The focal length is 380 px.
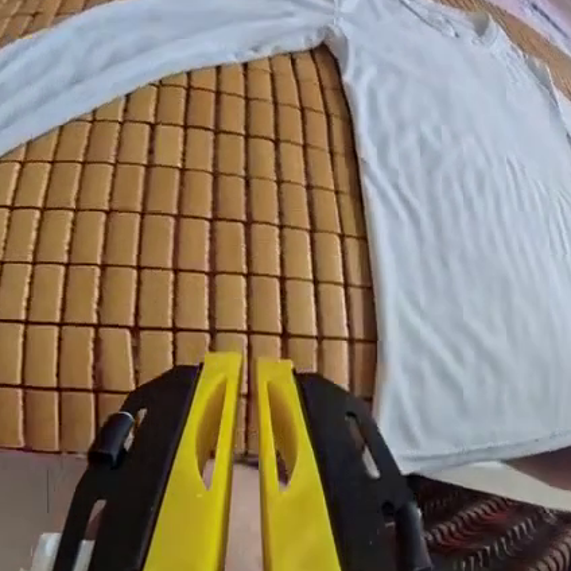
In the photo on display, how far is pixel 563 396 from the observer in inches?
12.45

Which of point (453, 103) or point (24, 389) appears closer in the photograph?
point (24, 389)

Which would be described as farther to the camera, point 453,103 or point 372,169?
point 453,103

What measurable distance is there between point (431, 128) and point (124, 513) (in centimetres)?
40.0

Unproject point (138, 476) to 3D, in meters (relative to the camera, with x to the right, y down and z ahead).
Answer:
(-0.031, 0.040, 0.069)

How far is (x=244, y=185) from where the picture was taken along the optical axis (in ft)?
0.874

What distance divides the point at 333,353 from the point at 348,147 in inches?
6.79

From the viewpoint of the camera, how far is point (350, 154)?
307 millimetres

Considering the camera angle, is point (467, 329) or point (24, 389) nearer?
point (24, 389)

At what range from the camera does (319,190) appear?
28.4cm

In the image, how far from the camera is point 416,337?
268mm

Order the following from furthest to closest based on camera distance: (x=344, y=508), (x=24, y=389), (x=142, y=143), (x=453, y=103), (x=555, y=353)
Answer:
1. (x=453, y=103)
2. (x=555, y=353)
3. (x=142, y=143)
4. (x=24, y=389)
5. (x=344, y=508)

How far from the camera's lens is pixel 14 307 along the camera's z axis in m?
0.192

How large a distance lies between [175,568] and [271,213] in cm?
23.4

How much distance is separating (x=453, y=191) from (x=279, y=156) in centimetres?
16.8

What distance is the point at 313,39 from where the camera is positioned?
1.100ft

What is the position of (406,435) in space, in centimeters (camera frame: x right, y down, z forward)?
(8.7, 10.2, 24.5)

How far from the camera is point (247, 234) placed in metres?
0.255

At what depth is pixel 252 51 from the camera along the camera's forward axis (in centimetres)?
30.9

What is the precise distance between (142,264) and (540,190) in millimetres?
450

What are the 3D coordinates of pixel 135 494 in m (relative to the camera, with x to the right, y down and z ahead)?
(-0.030, 0.042, 0.065)

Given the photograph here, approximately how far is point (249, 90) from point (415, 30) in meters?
0.303

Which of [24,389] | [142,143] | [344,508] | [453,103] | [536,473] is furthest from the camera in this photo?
[536,473]
